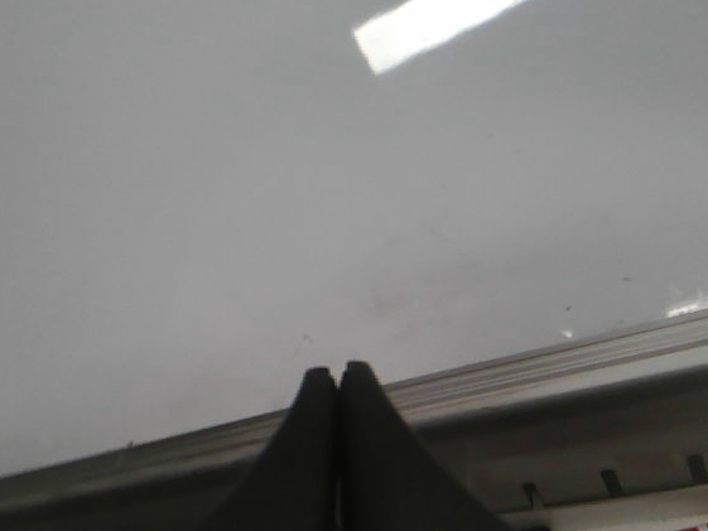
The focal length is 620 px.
Relative to the camera, the surface at (497, 150) sits at a depth of 23.8 centimetres.
The surface at (345, 38) and the surface at (584, 273) differ in depth, and the closer of them is the surface at (584, 273).
The depth at the surface at (201, 467) is 28.0 centimetres.
Seen from the camera, the surface at (217, 516) lies at a depth of 7.0 centimetres.
Between the surface at (701, 120) and the surface at (438, 491), the one that comes first in depth is the surface at (438, 491).
The vector from the surface at (217, 516) to the surface at (345, 38) has a length of 23.4 centimetres.
